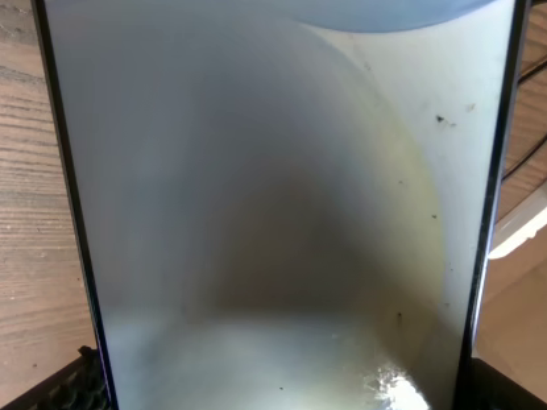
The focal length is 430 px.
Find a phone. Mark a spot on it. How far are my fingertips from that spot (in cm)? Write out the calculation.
Where the fingertips would meet: at (286, 376), depth ≈ 9.5 cm
Phone: at (282, 114), depth ≈ 7.2 cm
Ahead = object depth - fingertip depth = 7.2 - 9.5 = -2.3 cm
Right of the fingertips ≈ 0.0 cm
Down from the fingertips ≈ -5.2 cm
Total distance = √(ahead² + right² + down²) = √((-2.3)² + 0.0² + (-5.2)²) = 5.7 cm
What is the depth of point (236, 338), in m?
0.084
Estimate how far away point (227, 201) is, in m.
0.076
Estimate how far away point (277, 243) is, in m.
0.079
